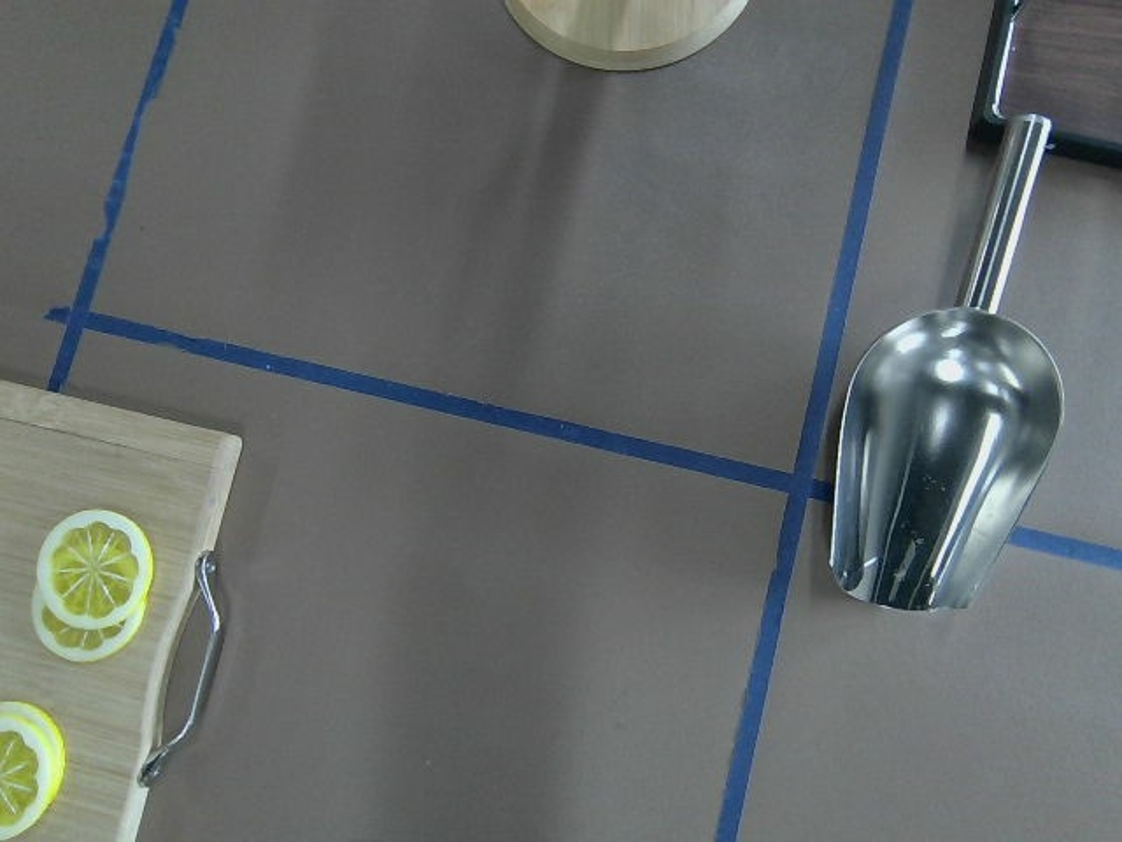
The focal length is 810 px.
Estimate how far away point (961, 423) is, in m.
0.38
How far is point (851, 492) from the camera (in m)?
0.40
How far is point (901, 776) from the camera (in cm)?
39.6
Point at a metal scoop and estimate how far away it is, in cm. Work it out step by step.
Position in the image: (952, 416)
Endpoints: (887, 334), (1062, 398)
Apparent span = √((1062 − 887)² + (398 − 334)²) = 186 px
True span ≈ 8.3 cm
Distance from the camera = focal length × true span ÷ apparent span = 810 × 8.3 ÷ 186 = 36.1 cm
